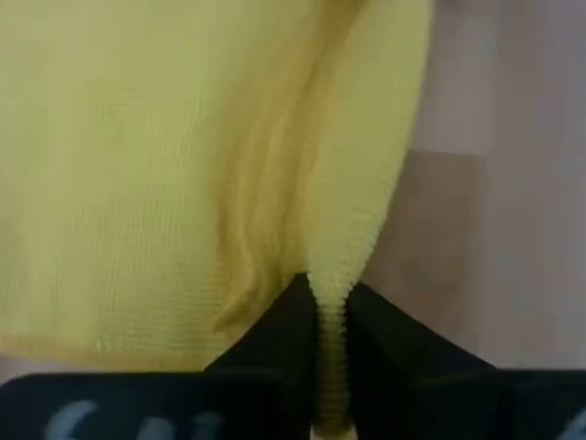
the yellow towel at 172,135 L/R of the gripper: left
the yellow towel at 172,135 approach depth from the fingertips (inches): 0.7
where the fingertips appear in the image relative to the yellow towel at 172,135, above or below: below
